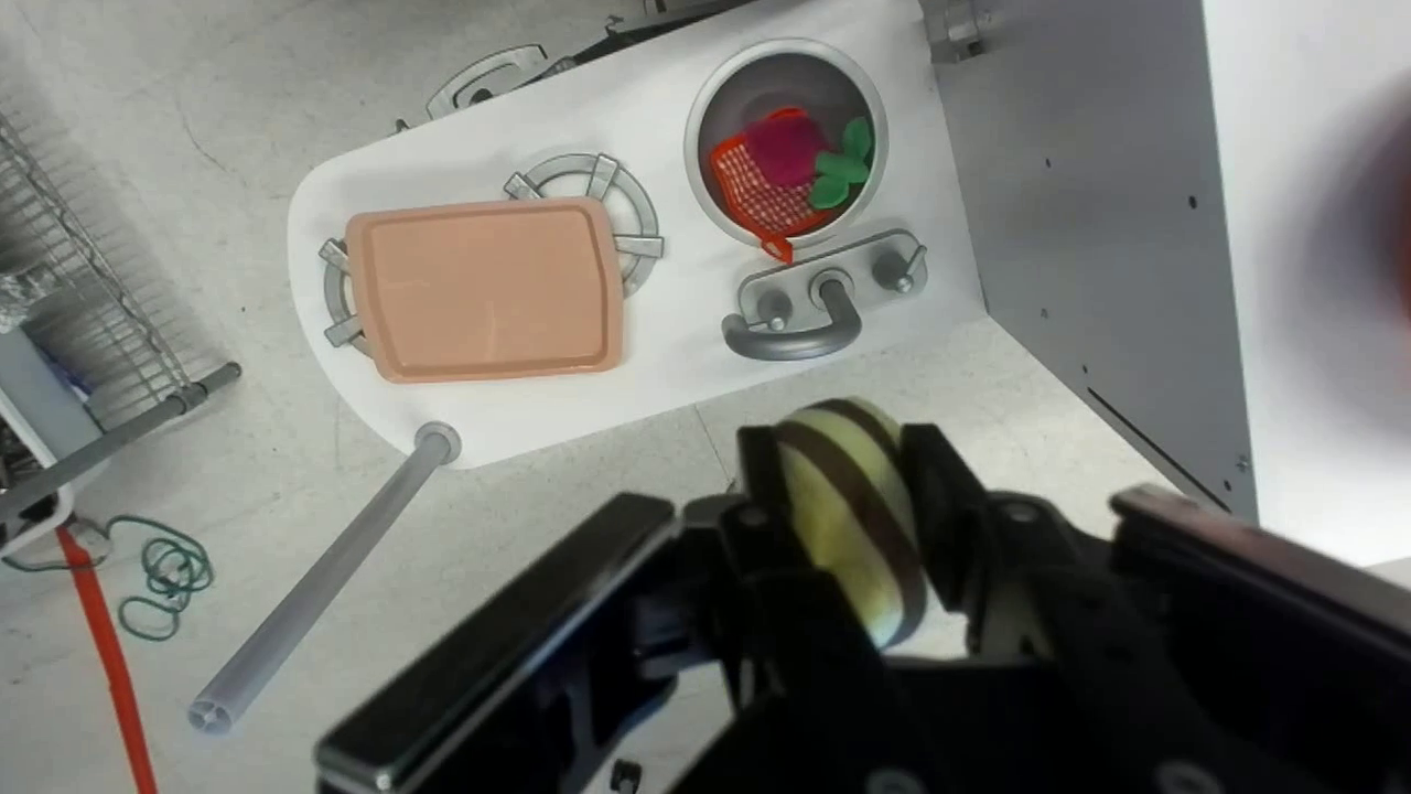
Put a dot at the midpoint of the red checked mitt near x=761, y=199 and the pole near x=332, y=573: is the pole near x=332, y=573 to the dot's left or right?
left
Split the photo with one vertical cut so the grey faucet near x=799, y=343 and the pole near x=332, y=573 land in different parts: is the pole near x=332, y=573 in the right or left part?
left
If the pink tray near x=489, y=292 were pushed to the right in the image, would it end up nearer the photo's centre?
yes
